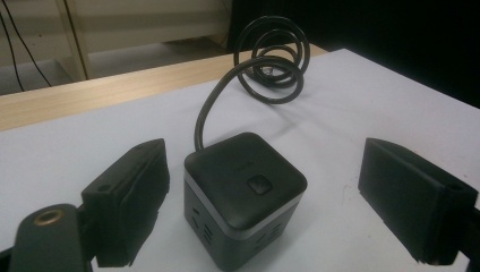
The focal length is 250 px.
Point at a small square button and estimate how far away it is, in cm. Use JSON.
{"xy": [258, 184], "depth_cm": 14.1}
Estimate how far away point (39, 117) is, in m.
0.264
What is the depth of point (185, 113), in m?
0.272
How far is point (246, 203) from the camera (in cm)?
13.1
